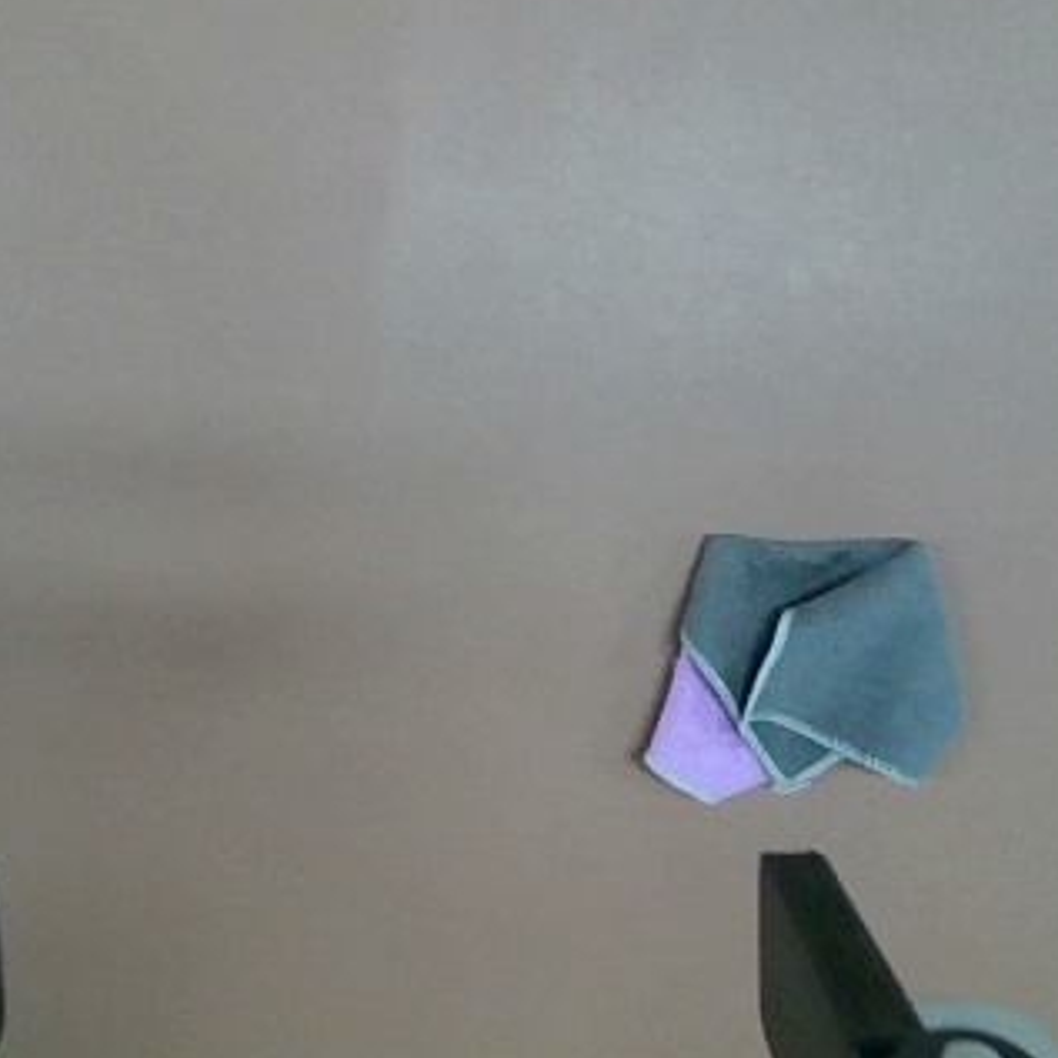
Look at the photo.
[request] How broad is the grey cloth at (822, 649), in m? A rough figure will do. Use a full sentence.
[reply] The real-world width of the grey cloth at (822, 649) is close to 0.13 m.
